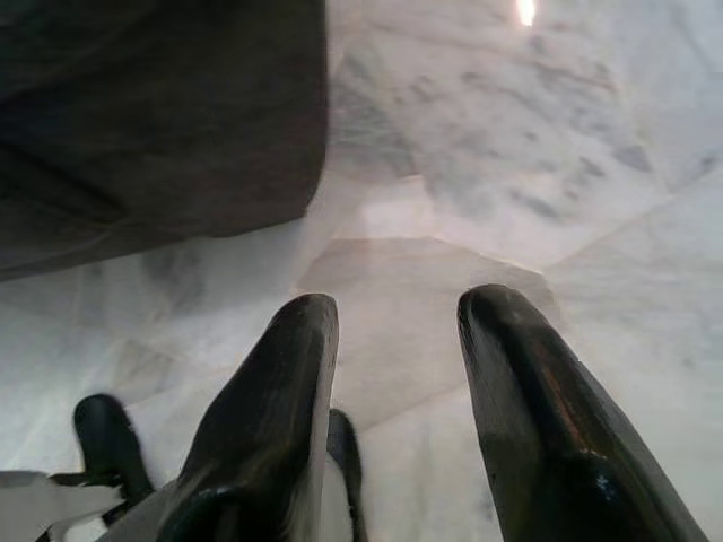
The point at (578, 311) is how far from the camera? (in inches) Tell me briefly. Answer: 24.0 inches.
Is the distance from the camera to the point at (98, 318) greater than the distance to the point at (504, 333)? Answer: yes
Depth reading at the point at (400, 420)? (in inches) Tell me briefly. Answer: 23.7 inches, roughly.
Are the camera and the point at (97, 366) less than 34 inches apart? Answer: yes
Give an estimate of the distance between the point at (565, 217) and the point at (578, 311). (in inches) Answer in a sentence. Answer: It's about 5.1 inches.
